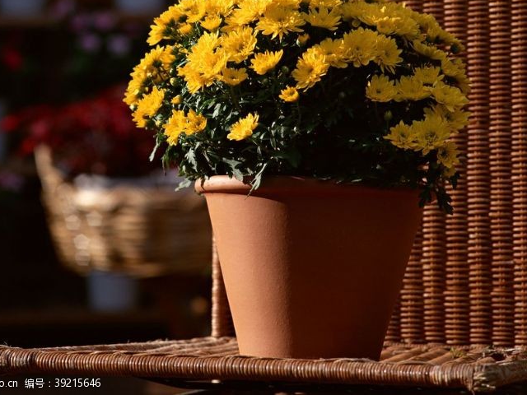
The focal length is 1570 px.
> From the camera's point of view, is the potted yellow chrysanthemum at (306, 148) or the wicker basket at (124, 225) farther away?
the wicker basket
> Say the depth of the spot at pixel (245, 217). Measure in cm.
139.4 centimeters or so.
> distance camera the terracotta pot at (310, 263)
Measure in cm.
About 137.1 centimeters from the camera.
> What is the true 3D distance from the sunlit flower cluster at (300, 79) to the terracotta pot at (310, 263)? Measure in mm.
About 164 millimeters, straight-line.
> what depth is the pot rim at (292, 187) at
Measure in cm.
Maybe 136.0 centimeters.
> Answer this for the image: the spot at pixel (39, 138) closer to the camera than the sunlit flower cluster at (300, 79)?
no
